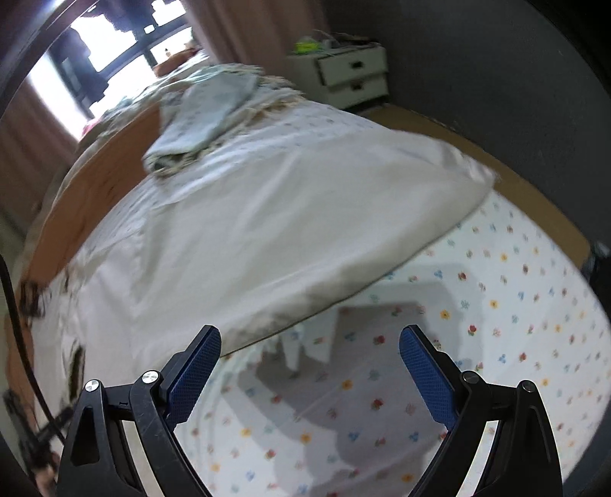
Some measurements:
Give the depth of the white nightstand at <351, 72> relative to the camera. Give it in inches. 32.3
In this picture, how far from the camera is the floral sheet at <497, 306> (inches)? 5.6
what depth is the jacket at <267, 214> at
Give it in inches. 9.5
